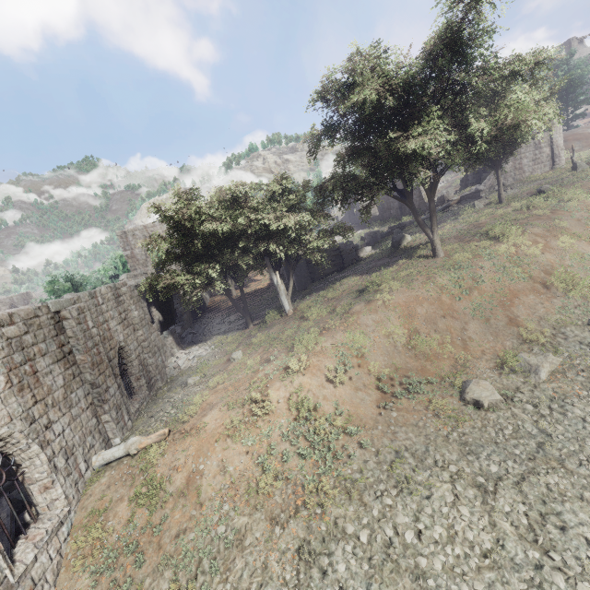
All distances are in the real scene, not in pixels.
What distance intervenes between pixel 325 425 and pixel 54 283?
30.7 metres

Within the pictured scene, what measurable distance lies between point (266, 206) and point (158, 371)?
1143cm

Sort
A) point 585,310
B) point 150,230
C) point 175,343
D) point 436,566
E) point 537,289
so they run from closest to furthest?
point 436,566
point 585,310
point 537,289
point 175,343
point 150,230

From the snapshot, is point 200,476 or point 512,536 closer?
point 512,536

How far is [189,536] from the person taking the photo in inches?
310

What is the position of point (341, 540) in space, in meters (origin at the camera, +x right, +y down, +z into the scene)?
(1.14, 6.01, 7.21)

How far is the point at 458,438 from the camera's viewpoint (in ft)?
30.3

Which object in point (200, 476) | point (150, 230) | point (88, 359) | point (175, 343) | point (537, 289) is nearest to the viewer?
point (200, 476)

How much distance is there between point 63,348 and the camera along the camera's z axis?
35.0 feet

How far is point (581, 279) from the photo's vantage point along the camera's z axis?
14.2 meters

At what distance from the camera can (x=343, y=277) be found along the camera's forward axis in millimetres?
21156

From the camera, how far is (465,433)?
30.8 feet

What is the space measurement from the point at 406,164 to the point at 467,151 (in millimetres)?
2961

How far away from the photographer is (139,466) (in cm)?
962

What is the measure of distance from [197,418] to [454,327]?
11482mm

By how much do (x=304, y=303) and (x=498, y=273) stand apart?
1080cm

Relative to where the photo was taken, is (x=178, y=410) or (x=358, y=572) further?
(x=178, y=410)

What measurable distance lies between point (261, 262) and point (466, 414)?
41.8 feet

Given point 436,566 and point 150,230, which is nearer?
point 436,566

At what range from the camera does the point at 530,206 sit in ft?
65.5

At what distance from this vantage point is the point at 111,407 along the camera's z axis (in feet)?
39.0

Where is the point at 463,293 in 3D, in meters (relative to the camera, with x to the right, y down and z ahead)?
(7.89, -0.06, 13.83)

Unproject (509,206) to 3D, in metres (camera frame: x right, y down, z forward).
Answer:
(15.87, -6.59, 21.84)
